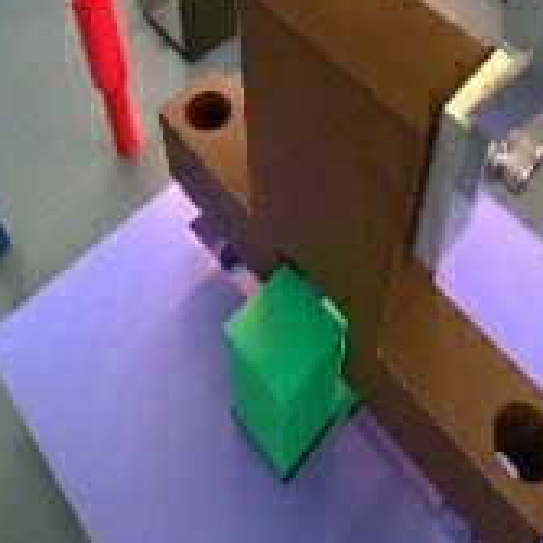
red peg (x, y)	[102, 50]
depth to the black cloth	No black cloth in this image.
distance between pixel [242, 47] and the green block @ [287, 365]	7.7 centimetres.
